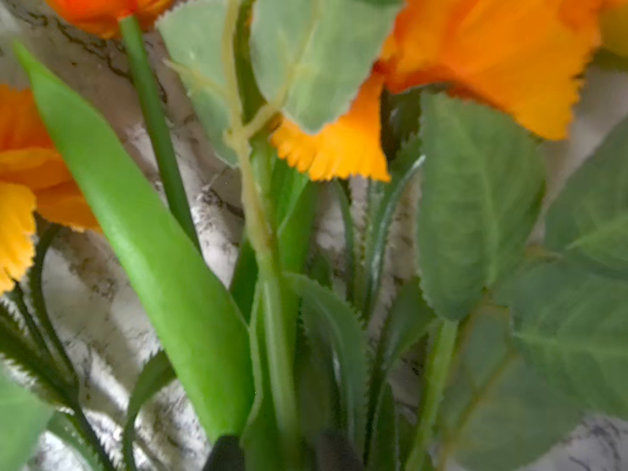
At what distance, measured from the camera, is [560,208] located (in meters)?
0.101

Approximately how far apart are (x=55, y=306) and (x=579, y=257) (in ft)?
0.429

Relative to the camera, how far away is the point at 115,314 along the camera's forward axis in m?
0.121

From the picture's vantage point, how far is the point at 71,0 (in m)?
0.093

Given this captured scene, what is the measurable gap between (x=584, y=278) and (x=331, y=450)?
65mm

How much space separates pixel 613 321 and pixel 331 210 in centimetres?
6.5

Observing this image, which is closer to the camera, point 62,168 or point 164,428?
point 62,168

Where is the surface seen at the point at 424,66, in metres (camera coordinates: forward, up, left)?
(0.081, 0.028, -0.019)

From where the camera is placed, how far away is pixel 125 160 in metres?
0.090

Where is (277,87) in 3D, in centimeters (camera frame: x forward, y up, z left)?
(7.7, 2.4, 0.6)

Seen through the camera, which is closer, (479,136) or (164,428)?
(479,136)

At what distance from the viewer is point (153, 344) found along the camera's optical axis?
0.400 ft

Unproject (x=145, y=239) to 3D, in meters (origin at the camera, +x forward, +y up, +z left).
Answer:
(0.088, -0.001, 0.034)

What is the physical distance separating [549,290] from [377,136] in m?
0.055

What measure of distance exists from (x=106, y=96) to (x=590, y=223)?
122 millimetres

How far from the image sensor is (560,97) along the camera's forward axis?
82mm

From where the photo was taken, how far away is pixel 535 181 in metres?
0.091

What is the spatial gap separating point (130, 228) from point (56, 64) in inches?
2.56

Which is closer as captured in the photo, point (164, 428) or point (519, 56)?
point (519, 56)

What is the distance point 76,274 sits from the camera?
0.121 metres

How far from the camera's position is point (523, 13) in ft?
0.250
